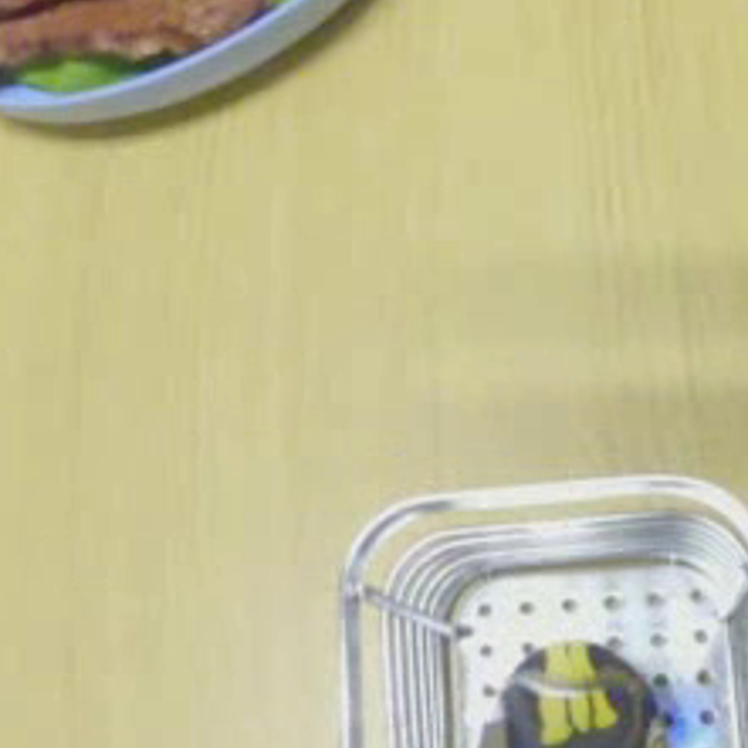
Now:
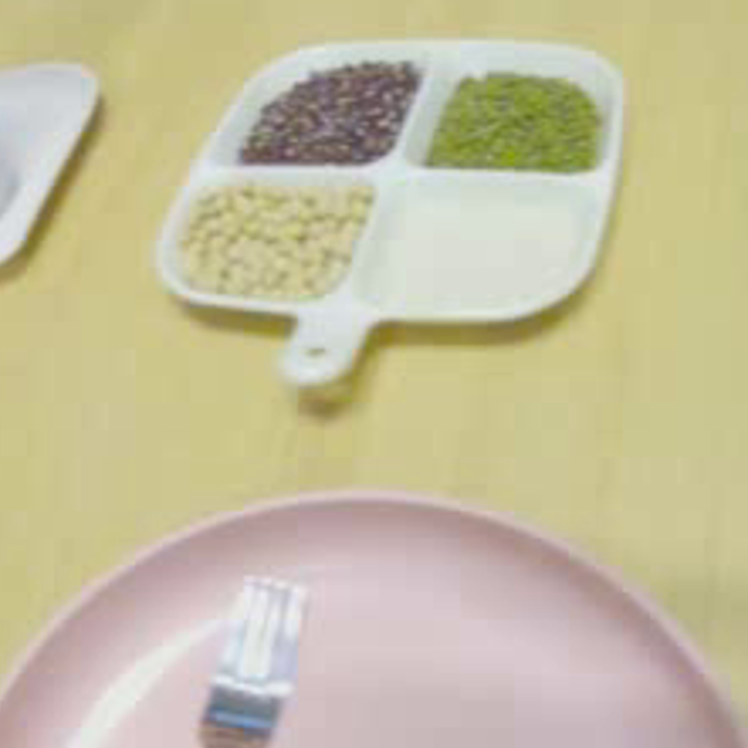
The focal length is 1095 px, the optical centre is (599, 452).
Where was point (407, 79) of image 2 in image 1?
out of view
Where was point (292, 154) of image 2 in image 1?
out of view
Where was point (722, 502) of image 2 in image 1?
out of view
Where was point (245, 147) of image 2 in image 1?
out of view
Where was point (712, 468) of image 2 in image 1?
out of view
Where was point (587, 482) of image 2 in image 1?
out of view
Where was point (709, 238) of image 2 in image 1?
out of view
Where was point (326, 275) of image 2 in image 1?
out of view
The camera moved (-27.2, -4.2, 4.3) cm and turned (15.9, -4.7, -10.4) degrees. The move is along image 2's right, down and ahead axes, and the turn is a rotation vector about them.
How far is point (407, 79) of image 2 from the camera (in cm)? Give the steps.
Same point in image 1: out of view, so can't triangulate
Estimated depth ≈ 42.0 cm
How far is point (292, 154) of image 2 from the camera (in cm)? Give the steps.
Same point in image 1: out of view, so can't triangulate
Estimated depth ≈ 39.6 cm
